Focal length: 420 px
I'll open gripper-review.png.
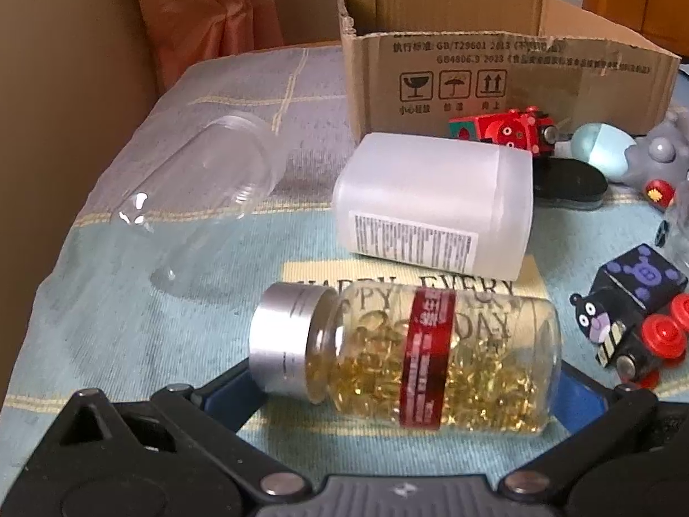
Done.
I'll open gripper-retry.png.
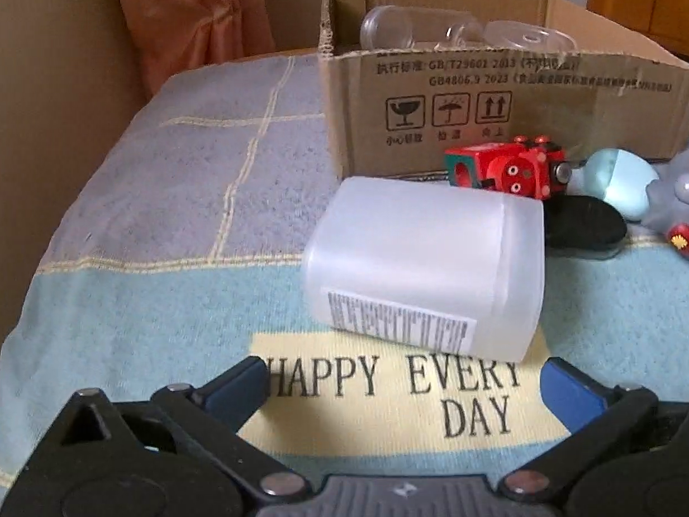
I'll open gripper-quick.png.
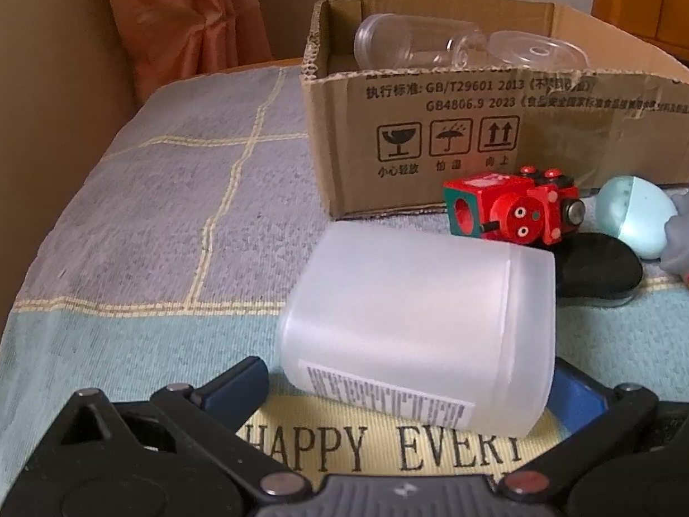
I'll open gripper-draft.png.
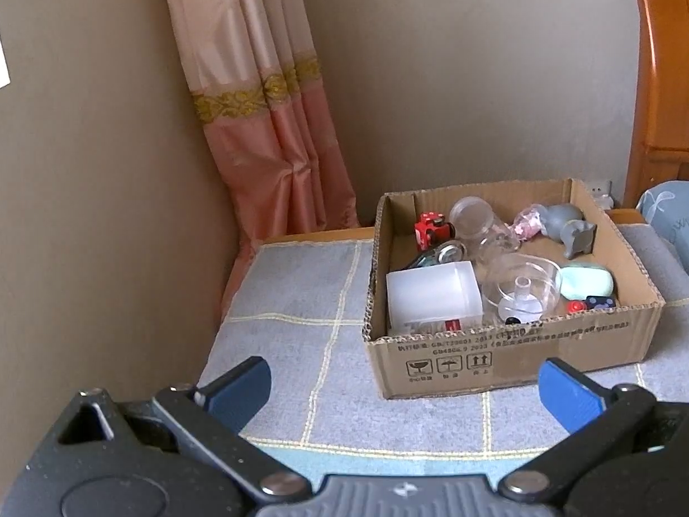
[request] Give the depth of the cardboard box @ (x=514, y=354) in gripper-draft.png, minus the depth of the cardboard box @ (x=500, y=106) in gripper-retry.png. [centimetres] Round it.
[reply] 11
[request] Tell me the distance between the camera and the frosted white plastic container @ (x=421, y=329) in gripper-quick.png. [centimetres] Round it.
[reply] 12
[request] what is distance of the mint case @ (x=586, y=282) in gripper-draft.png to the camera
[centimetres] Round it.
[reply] 39
